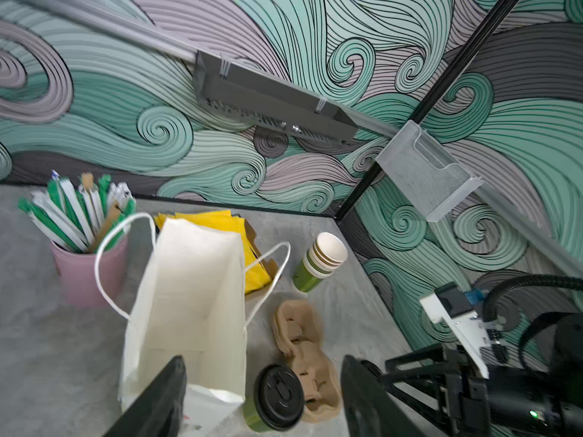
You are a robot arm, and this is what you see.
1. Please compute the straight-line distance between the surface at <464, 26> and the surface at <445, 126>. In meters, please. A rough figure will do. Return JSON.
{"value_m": 0.24}
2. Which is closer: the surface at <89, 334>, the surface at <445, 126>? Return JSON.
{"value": "surface at <89, 334>"}
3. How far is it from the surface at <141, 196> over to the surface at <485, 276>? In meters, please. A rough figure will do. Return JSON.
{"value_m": 0.99}
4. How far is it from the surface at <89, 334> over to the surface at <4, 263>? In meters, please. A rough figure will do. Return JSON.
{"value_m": 0.21}
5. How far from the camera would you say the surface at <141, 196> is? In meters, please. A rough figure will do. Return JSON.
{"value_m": 0.69}
